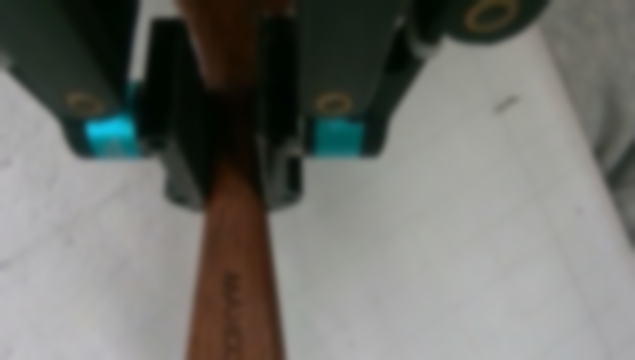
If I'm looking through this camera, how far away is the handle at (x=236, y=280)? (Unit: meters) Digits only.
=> 0.086
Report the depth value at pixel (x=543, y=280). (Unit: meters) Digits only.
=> 0.171
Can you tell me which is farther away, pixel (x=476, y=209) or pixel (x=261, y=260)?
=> pixel (x=476, y=209)
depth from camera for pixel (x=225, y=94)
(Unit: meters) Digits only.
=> 0.094
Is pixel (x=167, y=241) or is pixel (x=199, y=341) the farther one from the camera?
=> pixel (x=167, y=241)
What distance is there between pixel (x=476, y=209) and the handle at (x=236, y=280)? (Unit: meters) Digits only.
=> 0.104
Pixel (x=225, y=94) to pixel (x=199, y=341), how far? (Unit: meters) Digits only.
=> 0.051
